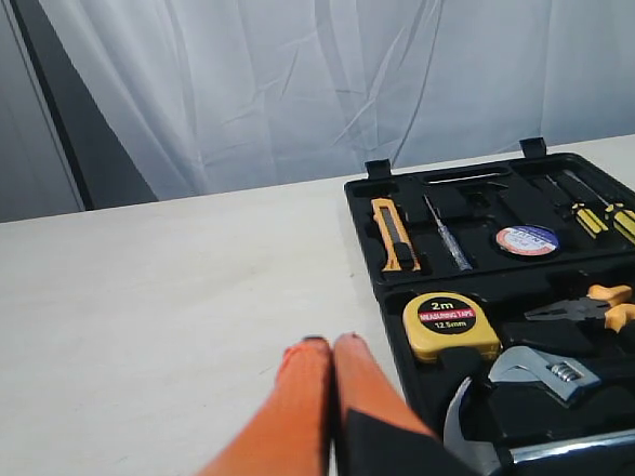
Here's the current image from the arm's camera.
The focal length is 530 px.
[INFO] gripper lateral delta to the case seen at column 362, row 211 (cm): 3.8 to the right
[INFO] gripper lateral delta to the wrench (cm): 13.7 to the right
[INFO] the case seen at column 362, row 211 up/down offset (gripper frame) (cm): 10.0 down
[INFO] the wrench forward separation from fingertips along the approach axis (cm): 18.6
